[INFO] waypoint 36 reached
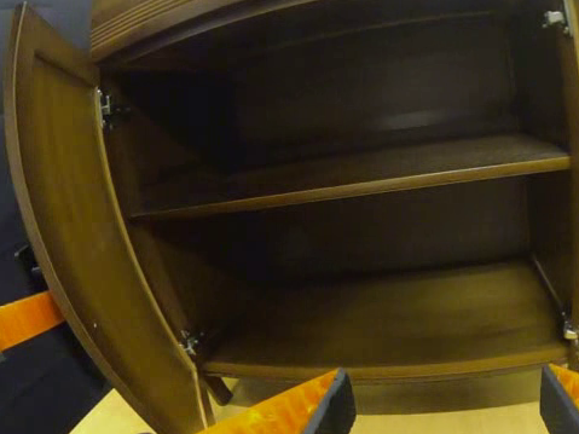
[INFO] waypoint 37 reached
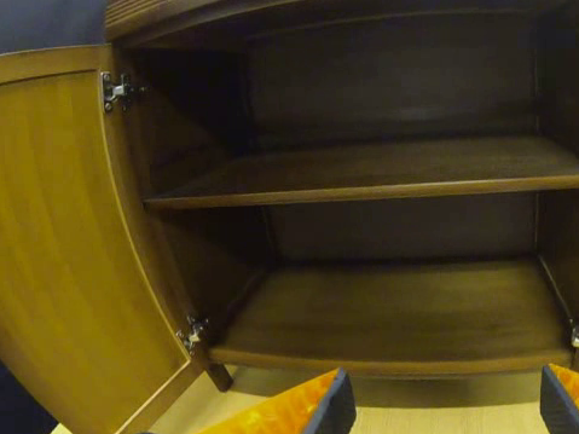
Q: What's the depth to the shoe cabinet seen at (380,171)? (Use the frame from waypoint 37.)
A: 426 millimetres
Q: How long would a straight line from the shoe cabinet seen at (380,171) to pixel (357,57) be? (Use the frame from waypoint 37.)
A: 286 millimetres
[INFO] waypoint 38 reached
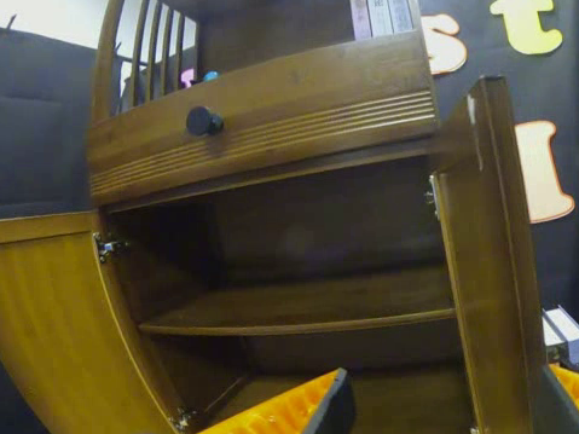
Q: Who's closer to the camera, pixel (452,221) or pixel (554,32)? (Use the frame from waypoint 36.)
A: Pixel (554,32)
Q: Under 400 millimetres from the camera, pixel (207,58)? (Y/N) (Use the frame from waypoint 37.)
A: N
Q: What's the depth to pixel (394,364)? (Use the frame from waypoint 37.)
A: 451 millimetres
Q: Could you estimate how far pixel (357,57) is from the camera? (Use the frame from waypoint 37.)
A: 584 millimetres
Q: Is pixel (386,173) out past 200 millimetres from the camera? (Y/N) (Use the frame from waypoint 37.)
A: Y
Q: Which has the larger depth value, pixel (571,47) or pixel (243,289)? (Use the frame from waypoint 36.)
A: Pixel (243,289)
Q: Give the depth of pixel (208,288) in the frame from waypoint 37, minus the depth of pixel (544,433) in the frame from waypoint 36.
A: 278 millimetres
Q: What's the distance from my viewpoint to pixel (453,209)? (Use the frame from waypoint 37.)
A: 643 millimetres
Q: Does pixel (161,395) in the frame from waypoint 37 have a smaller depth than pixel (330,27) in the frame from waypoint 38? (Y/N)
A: Y
